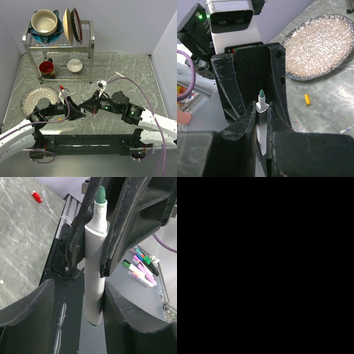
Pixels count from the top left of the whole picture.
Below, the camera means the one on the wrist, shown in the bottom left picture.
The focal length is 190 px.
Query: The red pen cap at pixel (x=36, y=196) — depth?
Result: 57.1 centimeters
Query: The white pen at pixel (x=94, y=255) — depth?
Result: 9.4 centimeters
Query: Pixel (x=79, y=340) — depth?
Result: 41.1 centimeters
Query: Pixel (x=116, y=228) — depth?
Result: 9.1 centimeters
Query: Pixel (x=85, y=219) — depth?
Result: 9.2 centimeters
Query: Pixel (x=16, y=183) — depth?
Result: 55.5 centimeters
